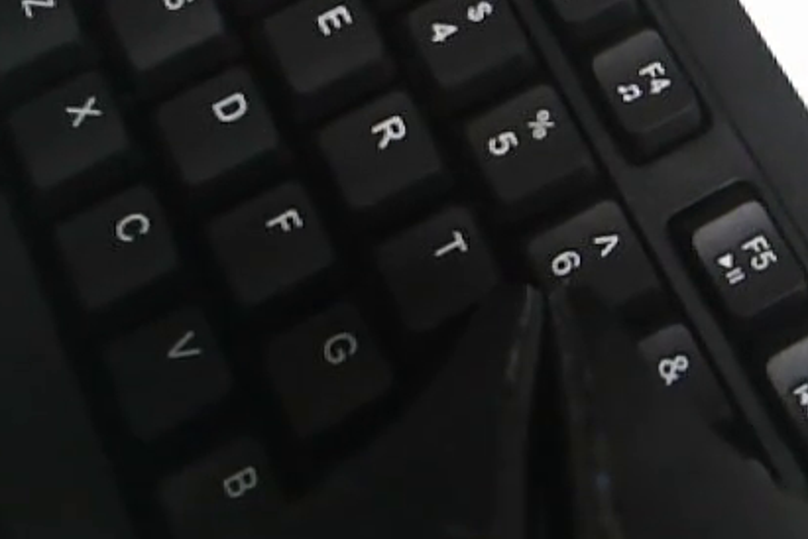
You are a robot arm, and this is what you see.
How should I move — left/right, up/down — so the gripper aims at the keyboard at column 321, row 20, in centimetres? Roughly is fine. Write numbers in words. left three centimetres and up four centimetres
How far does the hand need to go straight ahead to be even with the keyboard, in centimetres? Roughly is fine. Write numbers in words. four centimetres
